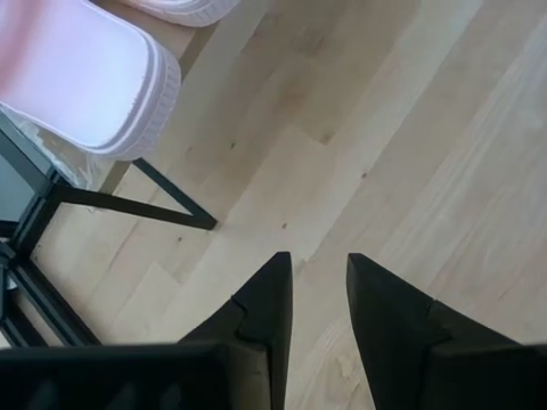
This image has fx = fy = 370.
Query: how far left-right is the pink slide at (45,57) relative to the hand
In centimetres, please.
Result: 17 left
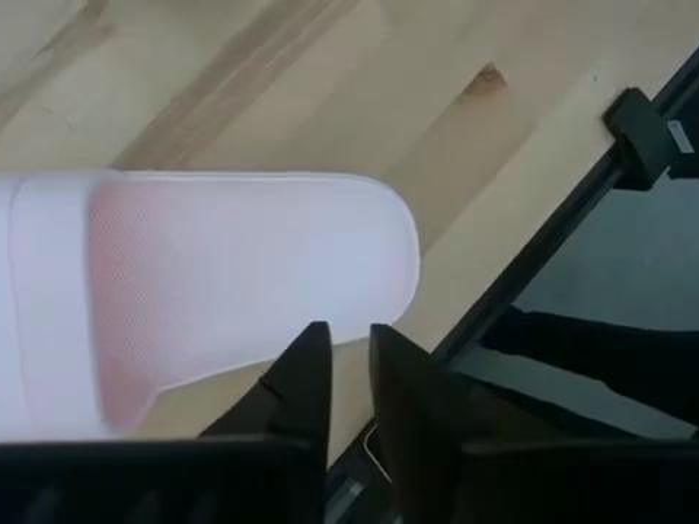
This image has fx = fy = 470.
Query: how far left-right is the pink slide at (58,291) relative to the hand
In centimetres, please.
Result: 9 left
